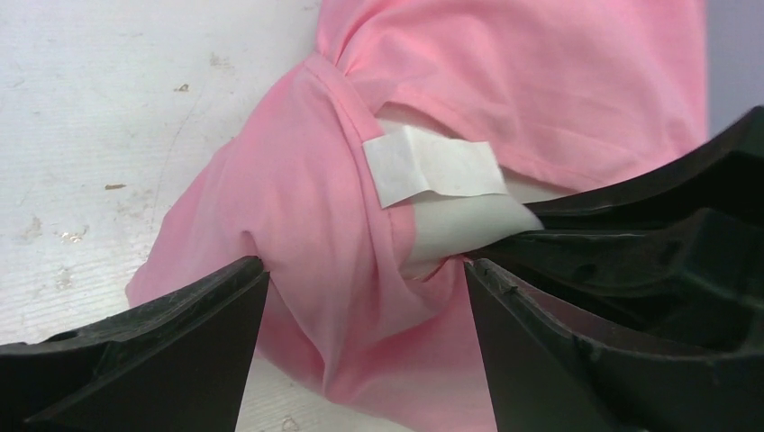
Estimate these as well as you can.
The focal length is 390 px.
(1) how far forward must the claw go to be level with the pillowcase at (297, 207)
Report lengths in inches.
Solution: 0.7in from the fingertips.
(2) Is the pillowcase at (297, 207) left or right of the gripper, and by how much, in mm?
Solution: That's 27mm left.
